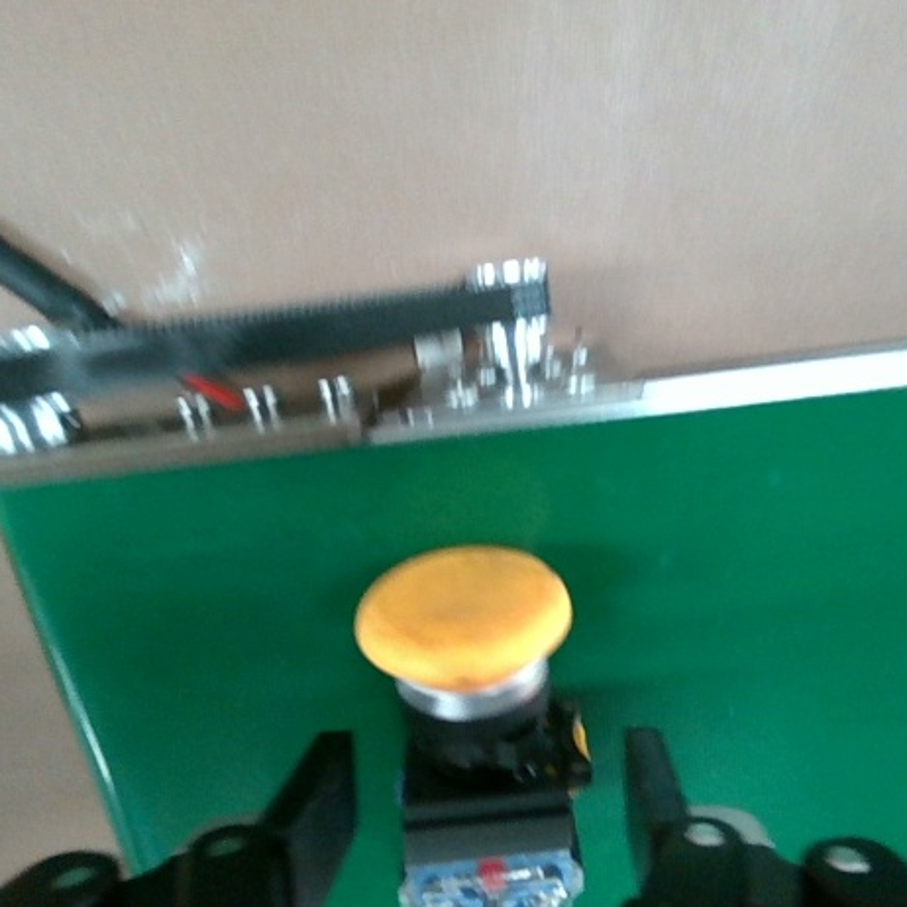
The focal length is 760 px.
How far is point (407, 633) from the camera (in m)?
0.143
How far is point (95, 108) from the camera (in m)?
0.186
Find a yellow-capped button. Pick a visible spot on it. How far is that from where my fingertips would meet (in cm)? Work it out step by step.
Where the fingertips would meet: at (490, 767), depth ≈ 16.4 cm
Yellow-capped button: at (456, 619), depth ≈ 14.4 cm
Forward = object depth − fingertip depth = 14.4 − 16.4 = -2.0 cm
Right of the fingertips ≈ -0.5 cm
Down from the fingertips ≈ -3.6 cm
Distance = √(forward² + right² + down²) = √((-2.0)² + (-0.5)² + (-3.6)²) = 4.1 cm
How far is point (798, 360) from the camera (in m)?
0.220
